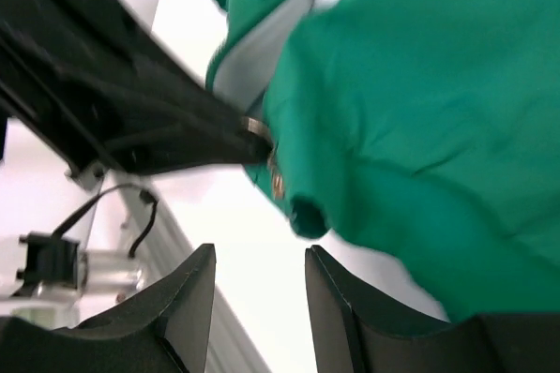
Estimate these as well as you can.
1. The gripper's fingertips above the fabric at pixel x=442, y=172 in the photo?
No
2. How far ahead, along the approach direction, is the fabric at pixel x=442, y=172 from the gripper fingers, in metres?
0.051 metres
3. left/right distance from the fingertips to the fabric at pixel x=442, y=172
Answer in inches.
Right 3.7 inches
